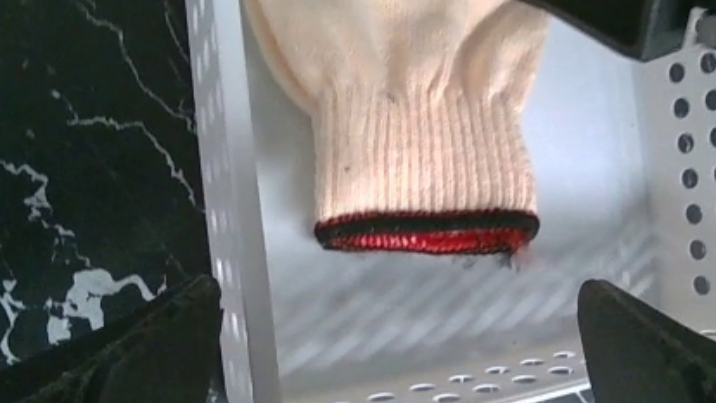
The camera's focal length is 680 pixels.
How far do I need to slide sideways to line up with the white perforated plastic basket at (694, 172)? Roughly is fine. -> Right: 5 inches.
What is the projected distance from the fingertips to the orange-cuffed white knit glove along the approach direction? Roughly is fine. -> Approximately 4 inches.
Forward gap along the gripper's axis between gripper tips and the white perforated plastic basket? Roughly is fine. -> Approximately 5 inches.
